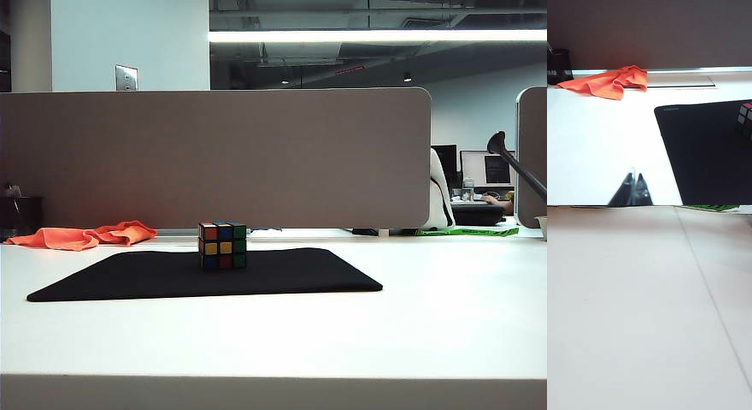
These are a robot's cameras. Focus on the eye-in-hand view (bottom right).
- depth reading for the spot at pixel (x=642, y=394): 319 mm
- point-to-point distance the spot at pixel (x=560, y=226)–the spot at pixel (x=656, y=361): 343 mm
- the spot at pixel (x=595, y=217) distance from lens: 653 mm
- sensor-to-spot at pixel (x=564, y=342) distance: 365 mm
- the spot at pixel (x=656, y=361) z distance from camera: 356 mm
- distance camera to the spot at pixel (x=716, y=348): 382 mm
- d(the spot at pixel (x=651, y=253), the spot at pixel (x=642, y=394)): 273 mm
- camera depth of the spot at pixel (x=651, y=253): 550 mm
